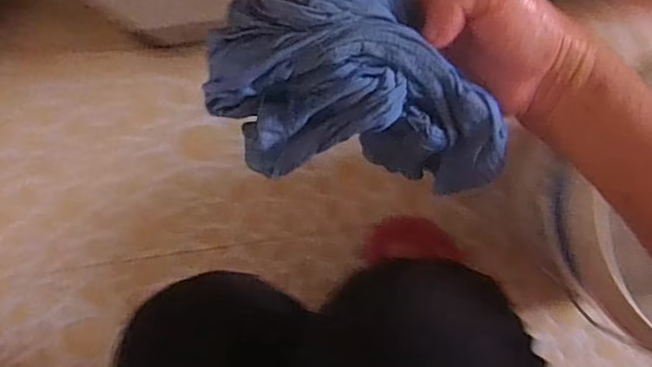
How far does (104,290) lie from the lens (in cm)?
70.8

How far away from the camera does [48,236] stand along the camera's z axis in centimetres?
70.8

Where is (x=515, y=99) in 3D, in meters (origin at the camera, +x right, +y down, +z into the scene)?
(0.102, -0.045, 0.315)

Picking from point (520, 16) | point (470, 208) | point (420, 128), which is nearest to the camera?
point (520, 16)

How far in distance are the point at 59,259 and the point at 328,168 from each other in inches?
11.81

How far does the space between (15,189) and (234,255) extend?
0.780 feet

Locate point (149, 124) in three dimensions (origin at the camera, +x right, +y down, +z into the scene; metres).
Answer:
(-0.187, -0.066, 0.708)

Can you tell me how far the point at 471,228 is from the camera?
69.4cm

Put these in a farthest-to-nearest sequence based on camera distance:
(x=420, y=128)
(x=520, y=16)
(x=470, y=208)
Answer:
(x=470, y=208) > (x=420, y=128) > (x=520, y=16)

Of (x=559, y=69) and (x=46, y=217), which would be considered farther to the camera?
(x=46, y=217)

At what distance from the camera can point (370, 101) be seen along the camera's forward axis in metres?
0.290

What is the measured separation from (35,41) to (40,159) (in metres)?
0.124

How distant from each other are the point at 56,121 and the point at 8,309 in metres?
0.203

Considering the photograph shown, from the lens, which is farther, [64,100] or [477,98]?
[64,100]

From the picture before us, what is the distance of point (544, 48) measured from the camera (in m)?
0.293

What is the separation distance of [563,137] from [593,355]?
0.499 m

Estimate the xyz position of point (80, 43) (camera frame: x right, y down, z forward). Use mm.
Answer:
(-256, -151, 697)

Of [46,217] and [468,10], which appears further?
[46,217]

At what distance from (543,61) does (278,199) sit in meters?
0.455

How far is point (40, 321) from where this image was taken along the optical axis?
0.709m

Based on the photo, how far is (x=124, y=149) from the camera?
2.324 ft

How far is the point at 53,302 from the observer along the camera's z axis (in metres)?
0.709

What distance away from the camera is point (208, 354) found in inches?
20.49
